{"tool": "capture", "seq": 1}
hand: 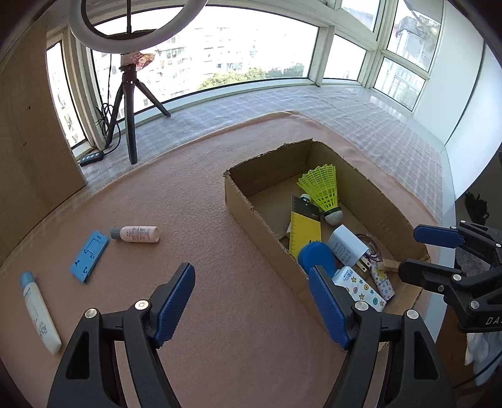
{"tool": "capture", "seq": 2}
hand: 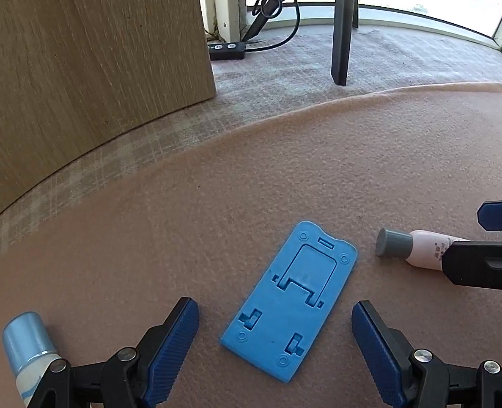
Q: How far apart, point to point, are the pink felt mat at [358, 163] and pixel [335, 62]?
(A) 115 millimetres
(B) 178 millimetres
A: A
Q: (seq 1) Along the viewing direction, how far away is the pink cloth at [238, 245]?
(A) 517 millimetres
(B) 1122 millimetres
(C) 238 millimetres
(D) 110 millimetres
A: C
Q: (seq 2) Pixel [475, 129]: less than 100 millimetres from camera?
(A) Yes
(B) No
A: B
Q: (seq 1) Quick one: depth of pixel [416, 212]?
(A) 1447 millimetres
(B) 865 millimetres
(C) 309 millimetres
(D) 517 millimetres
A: C
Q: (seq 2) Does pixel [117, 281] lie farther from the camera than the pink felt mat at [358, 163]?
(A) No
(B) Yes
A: A
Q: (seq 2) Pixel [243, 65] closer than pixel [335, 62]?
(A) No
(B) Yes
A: A
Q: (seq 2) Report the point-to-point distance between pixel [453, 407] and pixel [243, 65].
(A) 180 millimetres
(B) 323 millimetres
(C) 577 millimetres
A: B
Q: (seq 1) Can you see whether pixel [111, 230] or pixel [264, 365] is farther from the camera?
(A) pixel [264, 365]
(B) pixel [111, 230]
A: B
